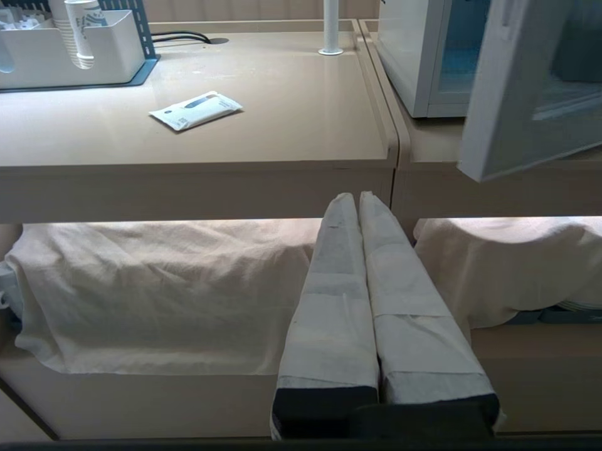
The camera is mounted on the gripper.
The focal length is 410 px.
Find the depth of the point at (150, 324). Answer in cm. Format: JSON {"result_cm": 90.3}
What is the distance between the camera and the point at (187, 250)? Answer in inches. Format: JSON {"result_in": 35.0}
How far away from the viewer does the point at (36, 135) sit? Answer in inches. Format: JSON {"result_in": 25.3}
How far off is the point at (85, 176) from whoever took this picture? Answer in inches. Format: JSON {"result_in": 22.7}
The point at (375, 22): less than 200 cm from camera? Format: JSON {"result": true}
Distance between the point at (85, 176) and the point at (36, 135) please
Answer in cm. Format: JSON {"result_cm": 14.4}
